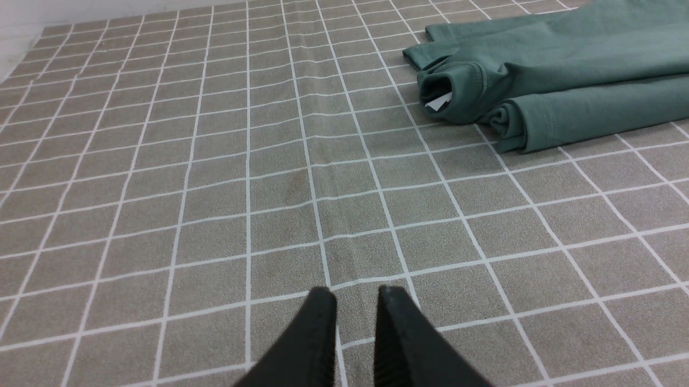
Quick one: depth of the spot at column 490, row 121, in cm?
Looks like 38.1 cm.
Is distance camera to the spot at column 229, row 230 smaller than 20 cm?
No
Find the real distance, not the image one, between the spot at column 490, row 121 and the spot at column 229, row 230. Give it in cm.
It's about 21.5 cm.
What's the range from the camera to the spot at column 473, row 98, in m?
Estimated at 0.375 m.
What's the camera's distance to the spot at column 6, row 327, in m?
About 0.285 m from the camera.
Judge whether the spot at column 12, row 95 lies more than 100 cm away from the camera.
No
